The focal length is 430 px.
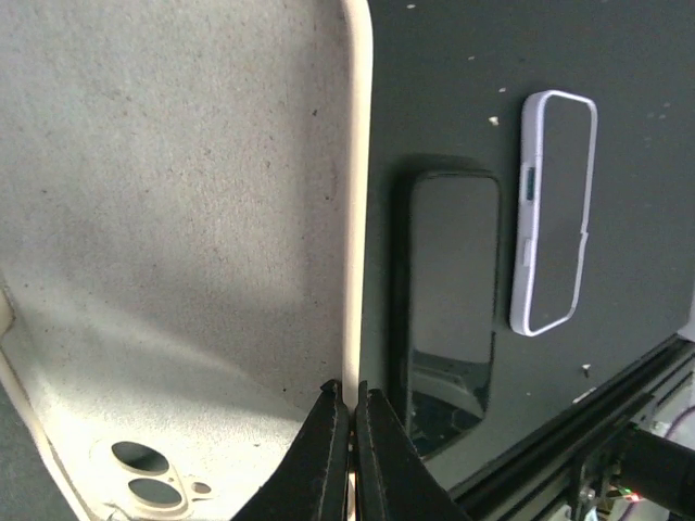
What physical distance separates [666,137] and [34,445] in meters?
0.525

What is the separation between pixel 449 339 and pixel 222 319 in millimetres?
134

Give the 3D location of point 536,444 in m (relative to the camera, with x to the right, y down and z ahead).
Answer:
(0.153, 0.146, 0.343)

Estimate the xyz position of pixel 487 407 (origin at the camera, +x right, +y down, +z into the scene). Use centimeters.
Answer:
(8.4, 8.7, 25.8)

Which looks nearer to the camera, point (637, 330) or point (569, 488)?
point (569, 488)

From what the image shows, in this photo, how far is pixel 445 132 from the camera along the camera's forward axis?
0.211m

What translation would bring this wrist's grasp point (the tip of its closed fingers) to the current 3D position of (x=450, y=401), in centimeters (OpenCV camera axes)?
(5.5, 4.1, 13.7)

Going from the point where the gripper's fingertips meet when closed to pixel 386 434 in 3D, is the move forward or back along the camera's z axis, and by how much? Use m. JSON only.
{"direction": "back", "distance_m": 0.027}

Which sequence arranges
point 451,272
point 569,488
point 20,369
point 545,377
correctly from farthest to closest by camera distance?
point 569,488 → point 545,377 → point 451,272 → point 20,369

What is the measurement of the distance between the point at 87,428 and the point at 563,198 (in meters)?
0.277

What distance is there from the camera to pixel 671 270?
495 millimetres

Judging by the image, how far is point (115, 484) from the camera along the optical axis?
135 millimetres

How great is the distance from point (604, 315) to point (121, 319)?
396 mm

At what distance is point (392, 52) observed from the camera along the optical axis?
18.2 centimetres

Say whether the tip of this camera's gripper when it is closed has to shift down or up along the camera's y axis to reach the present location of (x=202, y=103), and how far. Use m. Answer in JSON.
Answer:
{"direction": "up", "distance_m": 0.076}

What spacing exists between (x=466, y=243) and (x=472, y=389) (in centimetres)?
8.6

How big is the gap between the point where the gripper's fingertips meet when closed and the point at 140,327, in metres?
0.069

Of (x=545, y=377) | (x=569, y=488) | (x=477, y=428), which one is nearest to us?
(x=477, y=428)

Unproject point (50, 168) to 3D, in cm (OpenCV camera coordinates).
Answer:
(-7.6, -2.4, 10.8)

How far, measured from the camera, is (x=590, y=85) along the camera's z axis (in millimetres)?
298

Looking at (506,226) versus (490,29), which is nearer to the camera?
(490,29)

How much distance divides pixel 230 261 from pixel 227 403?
0.150 feet

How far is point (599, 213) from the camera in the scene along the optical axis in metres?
0.341

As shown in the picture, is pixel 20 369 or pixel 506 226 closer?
pixel 20 369

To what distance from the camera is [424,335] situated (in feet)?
0.686

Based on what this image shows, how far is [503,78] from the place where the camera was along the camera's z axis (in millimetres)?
234

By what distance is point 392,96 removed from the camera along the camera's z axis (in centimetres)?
18.6
